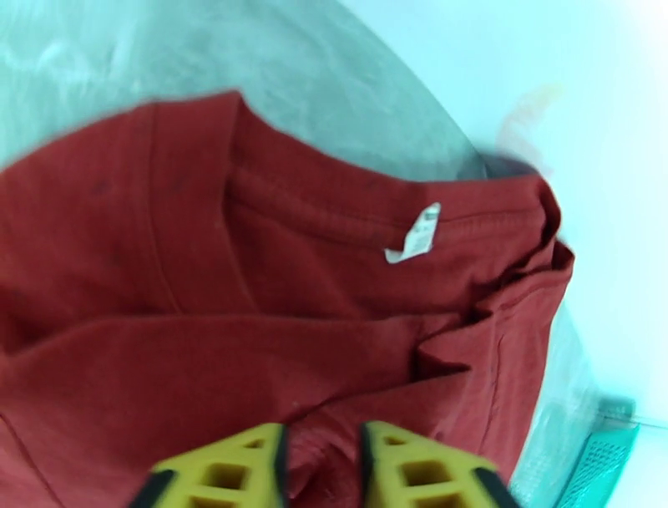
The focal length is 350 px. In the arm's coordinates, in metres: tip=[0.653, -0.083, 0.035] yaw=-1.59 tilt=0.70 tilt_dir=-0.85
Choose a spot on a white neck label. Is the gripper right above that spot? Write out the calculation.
White neck label: pixel (412, 233)
Where the gripper would land: (299, 409)
Gap right in the image ≈ 0.049 m
Gap up in the image ≈ 0.059 m
Image right, in the arm's axes = (cos(yaw), sin(yaw)) = (cos(-1.59), sin(-1.59)) = (-0.019, -1.000)
Image up, in the arm's axes = (-sin(yaw), cos(yaw)) = (1.000, -0.019)
Move = gap right · image right + gap up · image up = 0.049 · (-0.019, -1.000) + 0.059 · (1.000, -0.019) = (0.058, -0.050) m
New position = tip + move = (0.653, -0.083) + (0.058, -0.050) = (0.711, -0.133) m
Length of the move = √(0.058² + (-0.050)²) = 0.077 m
Lined up (within 0.02 m)? 0.077 ≥ 0.02, so no
